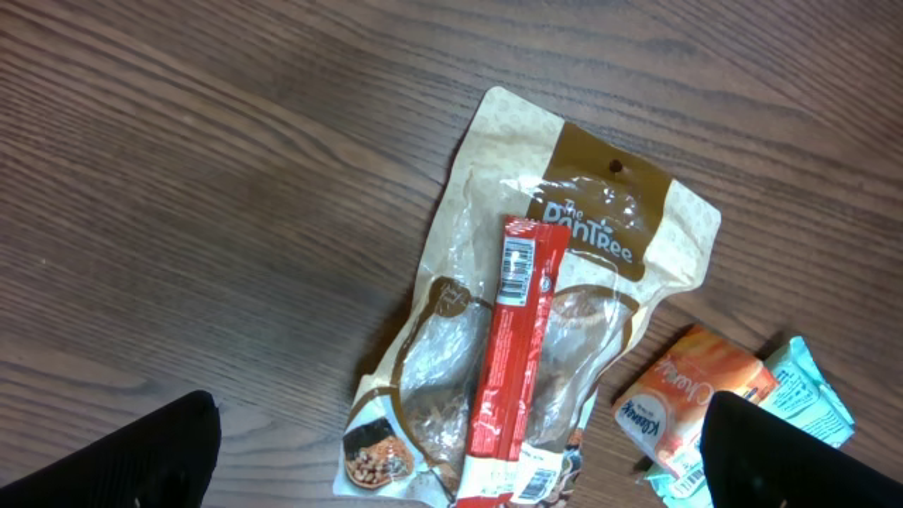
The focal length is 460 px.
Prompt: Which way — right or left — should the gripper move to back off from the small orange packet at 703,366?
Response: left

Prompt: Is the beige-and-brown Pantree snack bag at 538,171 within the 7cm mark from the gripper's fingertips when measured in a straight line?
Response: No

Prompt: With the small orange packet at 703,366 as the goal, is the required motion of the red stick pack at 534,239 to the left or to the right in the image?
Response: right

Prompt: If the camera-carrying gripper advances 7cm, do the fingertips travel past the point even with the small orange packet at 703,366?
Response: No

